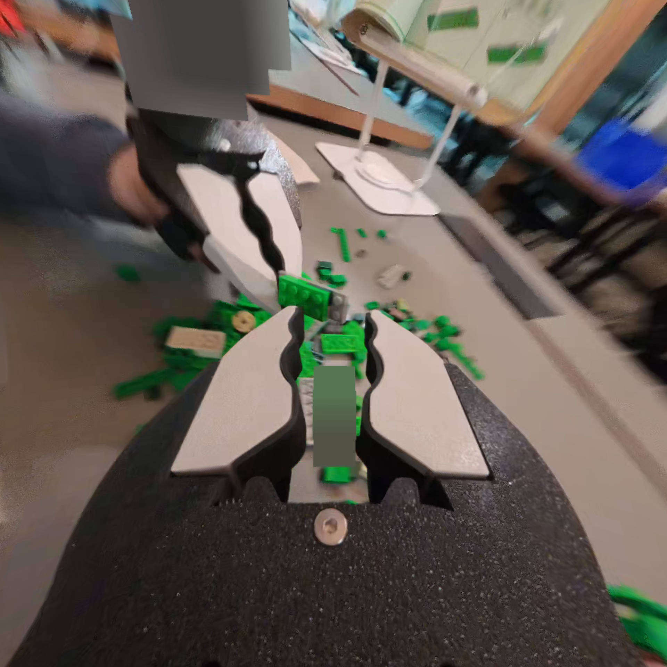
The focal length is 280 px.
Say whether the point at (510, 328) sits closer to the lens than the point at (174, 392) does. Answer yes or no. No.
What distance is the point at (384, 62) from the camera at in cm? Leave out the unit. 42.5
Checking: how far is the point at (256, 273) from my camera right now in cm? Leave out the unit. 15.6
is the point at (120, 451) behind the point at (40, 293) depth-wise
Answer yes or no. No.
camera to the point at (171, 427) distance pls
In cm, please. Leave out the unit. 7.1
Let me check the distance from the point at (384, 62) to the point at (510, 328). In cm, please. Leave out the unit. 43.7
